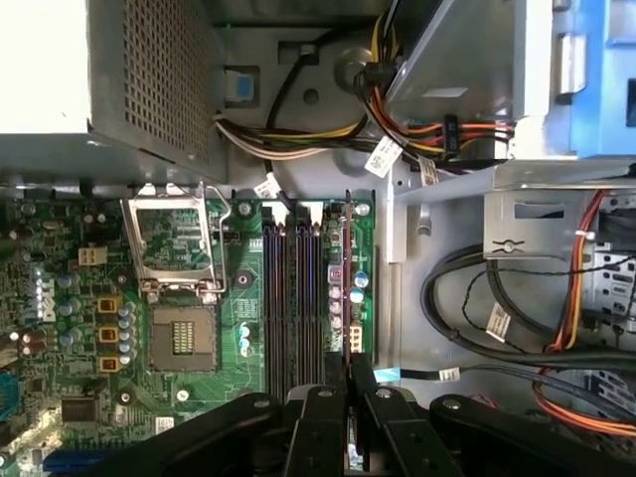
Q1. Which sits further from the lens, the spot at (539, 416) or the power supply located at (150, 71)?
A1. The spot at (539, 416)

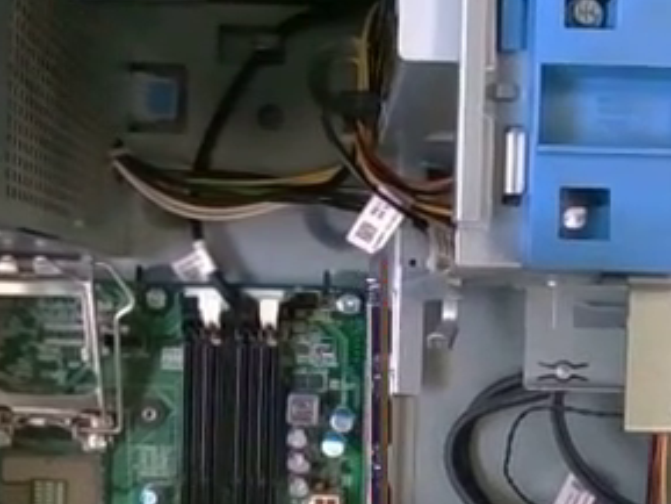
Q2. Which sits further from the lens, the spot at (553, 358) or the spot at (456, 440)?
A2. The spot at (456, 440)

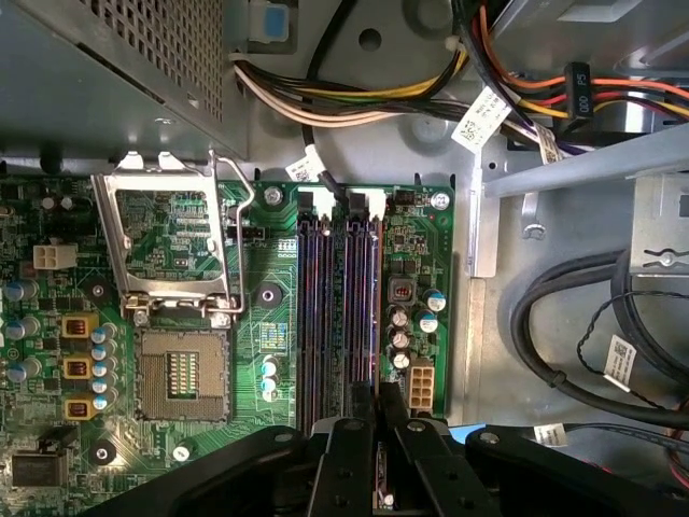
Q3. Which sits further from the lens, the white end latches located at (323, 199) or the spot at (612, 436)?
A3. The spot at (612, 436)

